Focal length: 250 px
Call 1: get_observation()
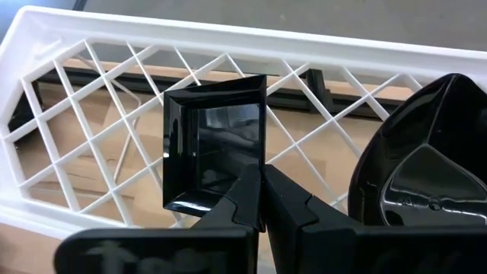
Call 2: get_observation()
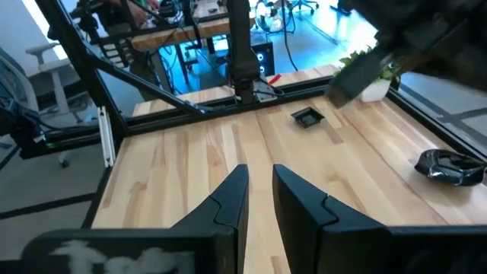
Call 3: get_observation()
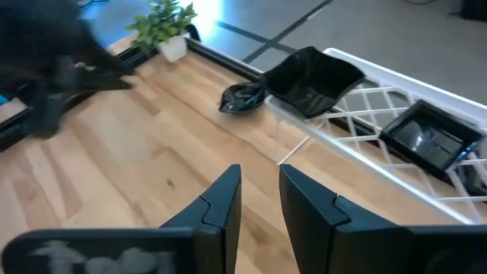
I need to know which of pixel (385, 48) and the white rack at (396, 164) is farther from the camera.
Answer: pixel (385, 48)
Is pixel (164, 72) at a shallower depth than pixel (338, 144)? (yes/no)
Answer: no
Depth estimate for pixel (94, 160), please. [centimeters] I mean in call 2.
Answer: 199.2 cm
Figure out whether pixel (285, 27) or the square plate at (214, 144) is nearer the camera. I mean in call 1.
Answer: the square plate at (214, 144)
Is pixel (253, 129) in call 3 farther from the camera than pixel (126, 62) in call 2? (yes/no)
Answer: no
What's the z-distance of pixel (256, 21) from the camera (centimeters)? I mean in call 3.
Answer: 239.4 cm
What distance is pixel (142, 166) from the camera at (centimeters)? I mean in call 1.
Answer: 29.8 cm
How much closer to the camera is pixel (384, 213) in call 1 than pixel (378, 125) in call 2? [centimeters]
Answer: 46.4 cm
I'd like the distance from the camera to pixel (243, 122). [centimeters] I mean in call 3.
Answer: 49.2 cm
